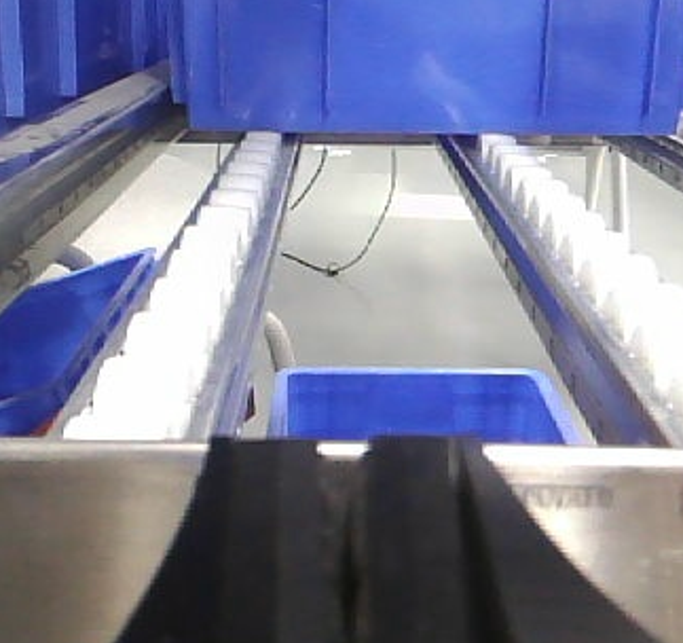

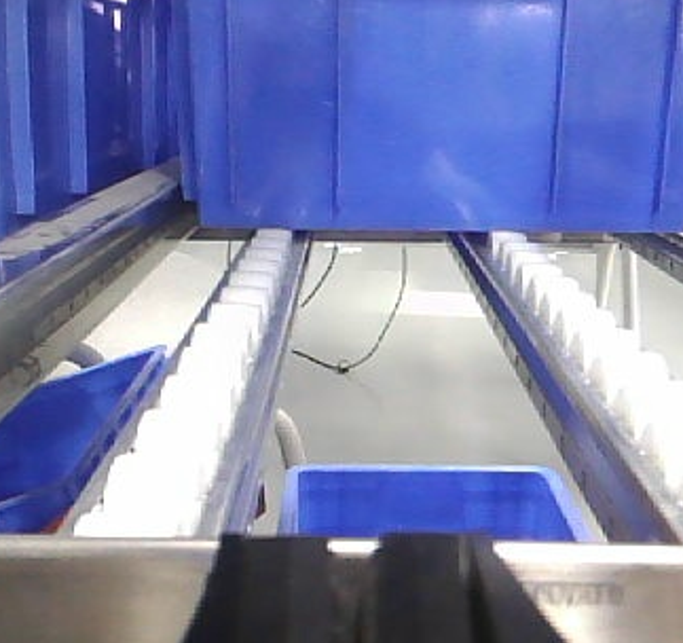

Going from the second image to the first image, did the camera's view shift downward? yes
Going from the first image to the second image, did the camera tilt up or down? up
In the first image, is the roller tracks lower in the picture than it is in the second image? no
